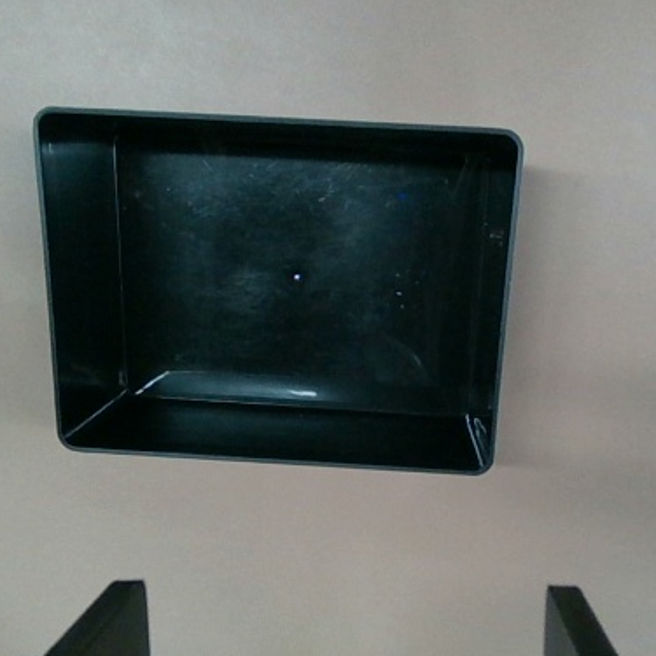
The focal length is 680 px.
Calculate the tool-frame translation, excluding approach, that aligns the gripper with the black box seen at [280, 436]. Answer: Shift 78 millimetres to the left and 46 millimetres down.
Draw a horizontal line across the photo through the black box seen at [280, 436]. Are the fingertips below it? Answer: Yes.
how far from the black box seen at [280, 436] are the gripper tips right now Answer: It measures 379 millimetres.
